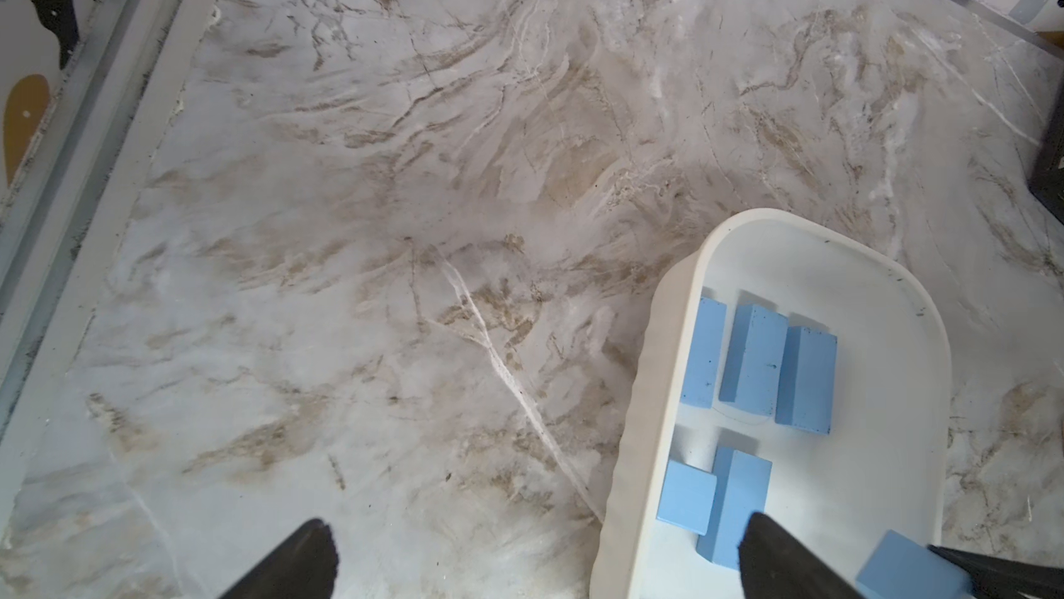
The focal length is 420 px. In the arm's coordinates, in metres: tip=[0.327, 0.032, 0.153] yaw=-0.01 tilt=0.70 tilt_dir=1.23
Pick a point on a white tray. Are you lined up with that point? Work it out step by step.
White tray: at (856, 482)
Spot straight below the gripper: (470, 442)
Error right in the image ≈ 0.229 m
Error up in the image ≈ -0.027 m
Image right, in the arm's axes = (cos(yaw), sin(yaw)) = (cos(-0.01), sin(-0.01)) = (1.000, -0.010)
Image up, in the arm's axes = (-sin(yaw), cos(yaw)) = (0.010, 1.000)
Move = error right * image right + error up * image up = 0.229 * (1.000, -0.010) + (-0.027) * (0.010, 1.000) = (0.229, -0.029) m
Target = tip + move = (0.327, 0.032) + (0.229, -0.029) = (0.556, 0.003) m
Distance to move = sqrt(0.229^2 + (-0.029)^2) = 0.231 m
Lined up (within 0.02 m)? 0.231 >= 0.02, so no
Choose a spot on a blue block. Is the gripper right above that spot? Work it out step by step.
Blue block: at (739, 469)
Spot straight below the gripper: (470, 442)
Error right in the image ≈ 0.154 m
Error up in the image ≈ -0.017 m
Image right, in the arm's axes = (cos(yaw), sin(yaw)) = (cos(-0.01), sin(-0.01)) = (1.000, -0.010)
Image up, in the arm's axes = (-sin(yaw), cos(yaw)) = (0.010, 1.000)
Move = error right * image right + error up * image up = 0.154 * (1.000, -0.010) + (-0.017) * (0.010, 1.000) = (0.154, -0.019) m
Target = tip + move = (0.327, 0.032) + (0.154, -0.019) = (0.481, 0.013) m
Distance to move = sqrt(0.154^2 + (-0.019)^2) = 0.155 m
Lined up (within 0.02 m)? 0.155 >= 0.02, so no
